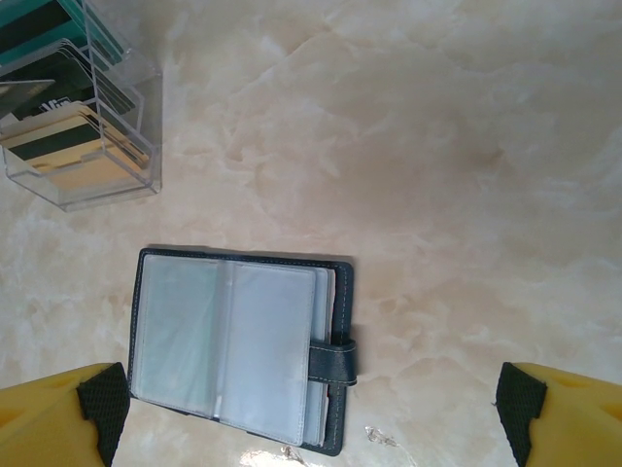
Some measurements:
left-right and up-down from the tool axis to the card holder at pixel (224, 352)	left 53 mm / down 90 mm
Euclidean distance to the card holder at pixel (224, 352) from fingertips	150 mm
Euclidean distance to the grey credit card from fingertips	297 mm
